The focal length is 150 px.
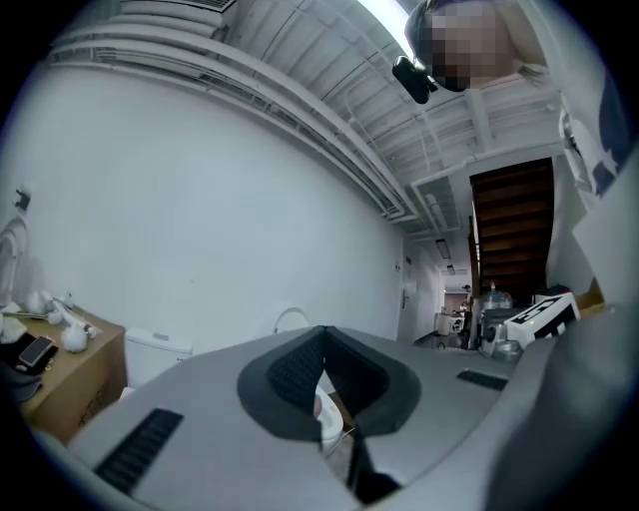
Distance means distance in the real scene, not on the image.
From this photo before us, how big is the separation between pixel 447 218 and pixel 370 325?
8.150ft

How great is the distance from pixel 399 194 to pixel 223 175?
1994 mm

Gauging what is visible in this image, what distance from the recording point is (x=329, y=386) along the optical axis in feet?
4.105

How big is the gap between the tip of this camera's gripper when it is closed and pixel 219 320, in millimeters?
1014

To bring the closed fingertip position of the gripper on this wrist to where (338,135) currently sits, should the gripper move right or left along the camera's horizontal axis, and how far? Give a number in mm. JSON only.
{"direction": "right", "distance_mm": 171}

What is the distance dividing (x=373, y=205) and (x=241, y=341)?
2.311 m

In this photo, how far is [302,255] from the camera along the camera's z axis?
49.62 inches

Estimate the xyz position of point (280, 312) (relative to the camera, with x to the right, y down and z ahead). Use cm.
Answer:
(-28.9, 41.3, 101.2)

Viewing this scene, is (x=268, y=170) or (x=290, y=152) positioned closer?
(x=268, y=170)

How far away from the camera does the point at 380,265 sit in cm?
206.0

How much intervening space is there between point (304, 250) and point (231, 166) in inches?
35.19

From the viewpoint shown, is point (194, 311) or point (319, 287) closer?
point (194, 311)

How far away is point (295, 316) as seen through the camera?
42.54 inches

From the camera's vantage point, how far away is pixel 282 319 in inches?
39.65

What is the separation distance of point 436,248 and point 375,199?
9.782 feet

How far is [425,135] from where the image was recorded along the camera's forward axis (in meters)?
1.212

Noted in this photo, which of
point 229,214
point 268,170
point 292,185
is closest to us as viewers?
point 229,214

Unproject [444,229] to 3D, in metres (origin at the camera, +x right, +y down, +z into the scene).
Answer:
(2.411, -0.506, 2.429)

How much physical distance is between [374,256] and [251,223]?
5.229 feet

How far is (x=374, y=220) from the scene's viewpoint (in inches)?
83.63

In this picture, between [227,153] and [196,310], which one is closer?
[196,310]

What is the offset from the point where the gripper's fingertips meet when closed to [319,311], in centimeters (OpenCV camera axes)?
(-1.5, 45.7, 118.8)

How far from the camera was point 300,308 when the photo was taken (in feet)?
3.688

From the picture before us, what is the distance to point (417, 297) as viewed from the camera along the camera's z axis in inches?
118.37

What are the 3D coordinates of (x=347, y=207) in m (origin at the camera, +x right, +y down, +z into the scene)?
(0.326, -0.577, 1.747)

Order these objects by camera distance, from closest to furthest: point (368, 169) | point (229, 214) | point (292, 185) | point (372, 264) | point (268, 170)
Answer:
point (229, 214) < point (268, 170) < point (292, 185) < point (368, 169) < point (372, 264)

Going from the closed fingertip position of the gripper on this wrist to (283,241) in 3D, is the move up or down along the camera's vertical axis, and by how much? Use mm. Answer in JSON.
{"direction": "up", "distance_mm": 164}
